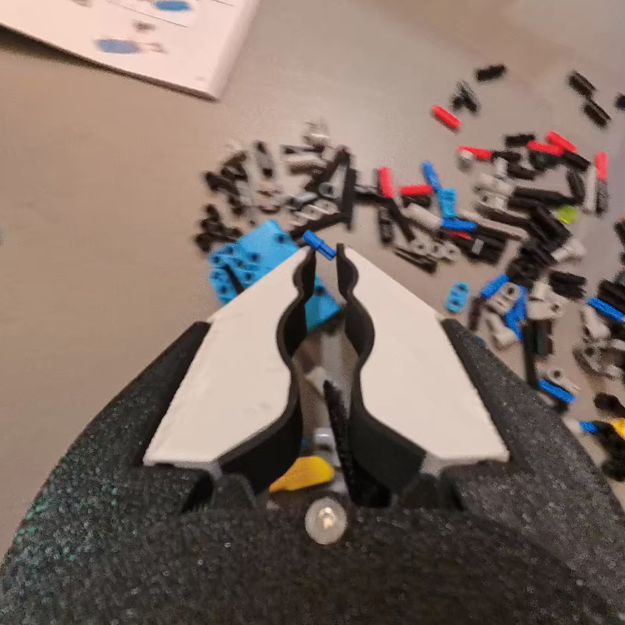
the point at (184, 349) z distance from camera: 0.089m
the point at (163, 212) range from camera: 0.192m
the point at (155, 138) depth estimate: 0.195m
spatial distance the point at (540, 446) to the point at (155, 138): 0.216m
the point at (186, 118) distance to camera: 0.195m
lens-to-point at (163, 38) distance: 0.197m
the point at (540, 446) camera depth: 0.065m
